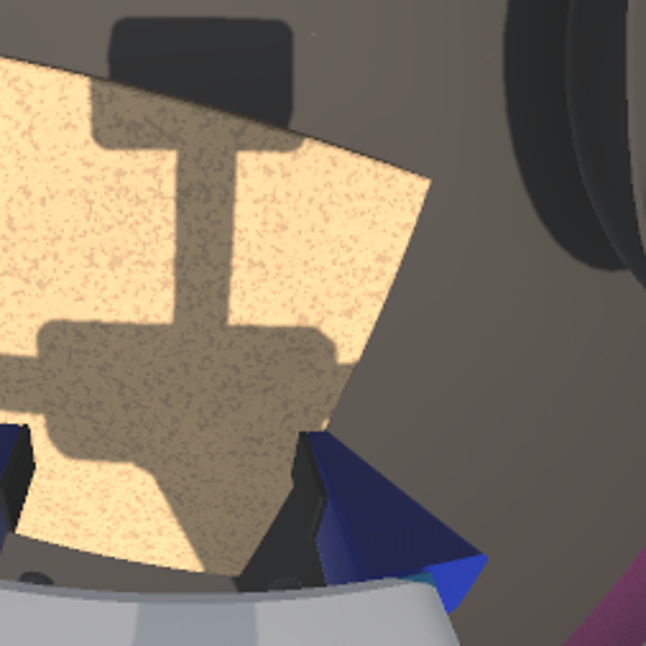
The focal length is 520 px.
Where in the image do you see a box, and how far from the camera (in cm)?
[131, 300], 12.6 cm

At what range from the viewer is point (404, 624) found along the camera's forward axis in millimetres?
59

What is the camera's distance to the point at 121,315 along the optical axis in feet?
0.417

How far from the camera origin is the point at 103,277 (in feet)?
0.398

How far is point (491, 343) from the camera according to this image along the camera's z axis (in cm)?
20.2

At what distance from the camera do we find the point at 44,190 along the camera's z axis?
0.352 ft

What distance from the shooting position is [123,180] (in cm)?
11.2

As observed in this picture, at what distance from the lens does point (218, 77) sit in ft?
0.433
